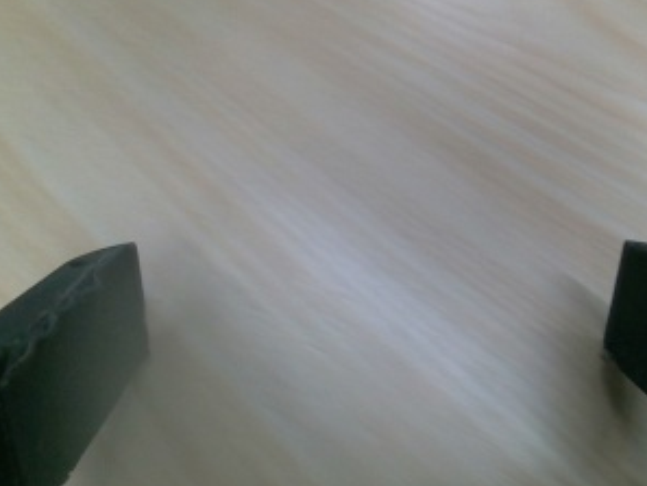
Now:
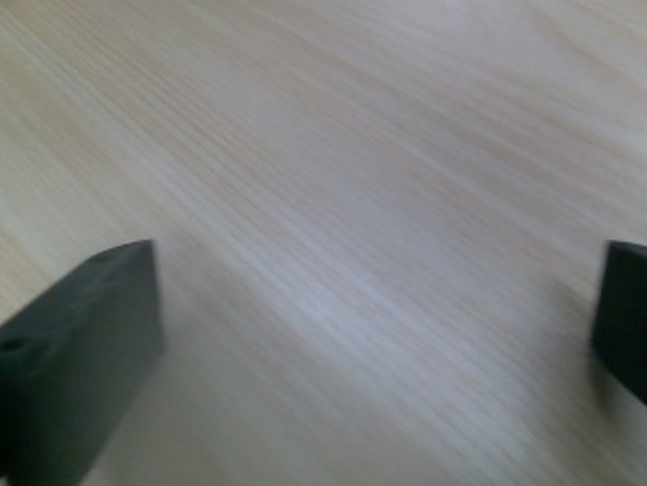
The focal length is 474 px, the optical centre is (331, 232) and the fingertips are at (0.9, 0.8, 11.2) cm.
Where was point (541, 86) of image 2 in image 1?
[574, 63]
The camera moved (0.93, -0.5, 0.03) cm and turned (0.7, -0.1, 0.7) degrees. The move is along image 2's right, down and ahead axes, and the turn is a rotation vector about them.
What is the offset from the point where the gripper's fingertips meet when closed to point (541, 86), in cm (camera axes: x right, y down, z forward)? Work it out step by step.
Same point in image 1: (574, 63)
Lens distortion: small
Corrected for the turn = (574, 63) rotated by (-0.7, 0.1, -0.7) degrees = (572, 66)
Disparity in x = 572 − 541 = 31 px
Pixels from centre = 572 − 331 = 241 px
Depth = (focal length × move right − pixels from centre × move ahead) / disparity = (474 × 0.93 − 241 × 0.03) / 31 = (440.82 − 7.23) / 31 = 433.59 / 31 = 14.0 cm
Right of the camera = (x − centre x) × depth / focal length = (541 − 331) × 14.0 / 474 = 6.2 cm
Down from the camera = (y − centre y) × depth / focal length = (86 − 232) × 14.0 / 474 = -4.3 cm
Offset = (right, down, depth) − fingertips = (6.2, -4.3, 14.0) − (0.9, 0.8, 11.2) = (5.3, -5.1, 2.8) cm
If I closed now, would that point be between the fingertips? no
